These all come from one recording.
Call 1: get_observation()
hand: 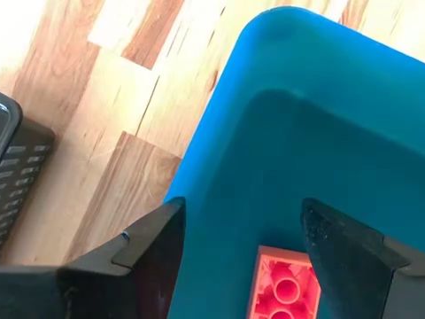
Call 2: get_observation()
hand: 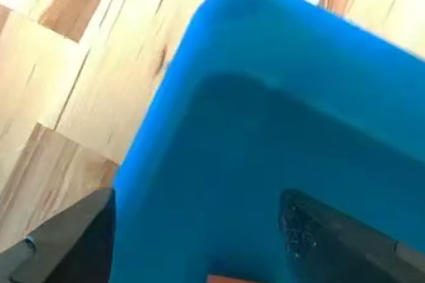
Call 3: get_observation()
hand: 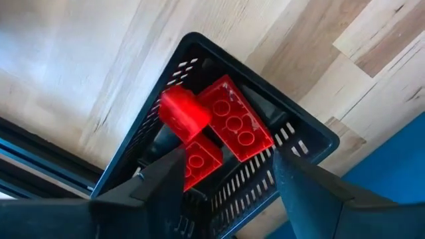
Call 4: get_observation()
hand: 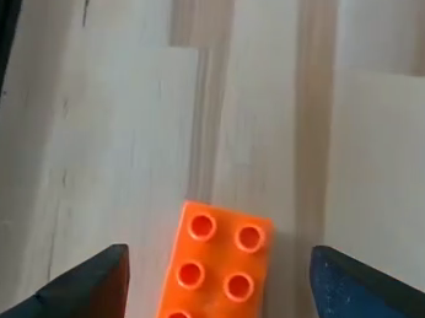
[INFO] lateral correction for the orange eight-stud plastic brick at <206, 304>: 0.5 cm left.
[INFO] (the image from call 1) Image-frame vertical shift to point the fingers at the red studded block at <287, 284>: Down.
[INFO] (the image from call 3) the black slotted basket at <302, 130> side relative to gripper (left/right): Right.
